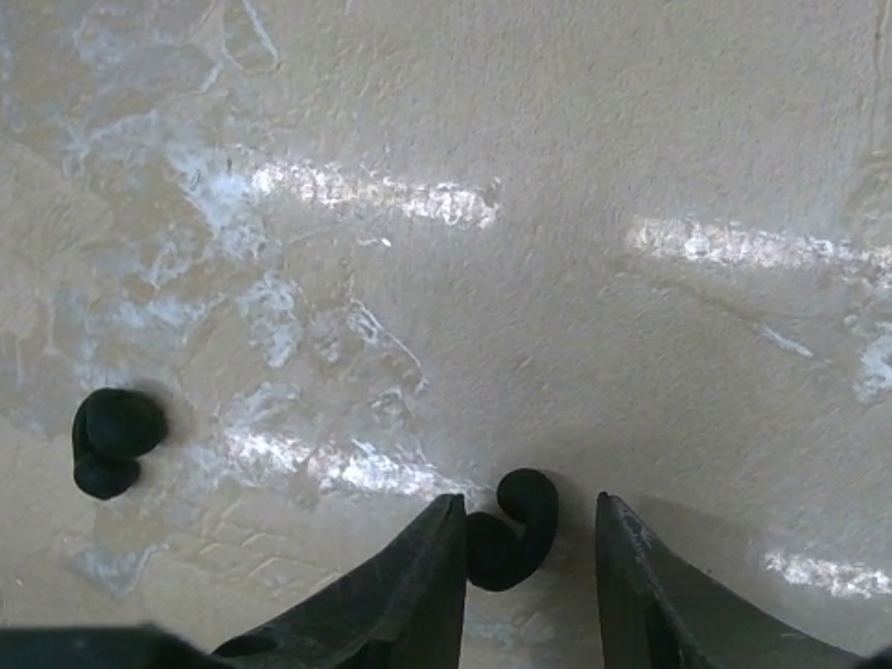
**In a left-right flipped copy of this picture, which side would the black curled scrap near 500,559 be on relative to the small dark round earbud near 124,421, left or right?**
Left

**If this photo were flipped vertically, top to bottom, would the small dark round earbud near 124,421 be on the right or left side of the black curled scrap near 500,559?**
Left

